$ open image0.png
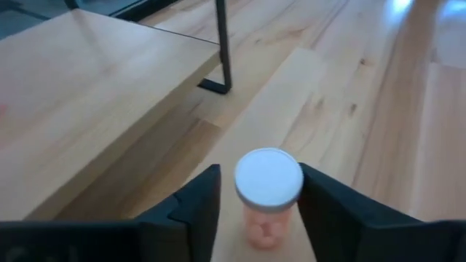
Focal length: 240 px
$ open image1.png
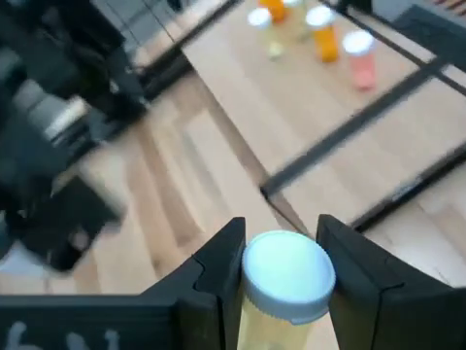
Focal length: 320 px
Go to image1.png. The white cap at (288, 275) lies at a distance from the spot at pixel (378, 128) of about 280 mm.
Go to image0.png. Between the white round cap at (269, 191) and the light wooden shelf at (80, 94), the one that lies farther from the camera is the light wooden shelf.
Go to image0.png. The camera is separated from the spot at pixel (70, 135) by 132 mm.
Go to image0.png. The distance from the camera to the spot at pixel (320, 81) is 227 mm.
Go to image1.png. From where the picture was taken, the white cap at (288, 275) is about 81 mm away.
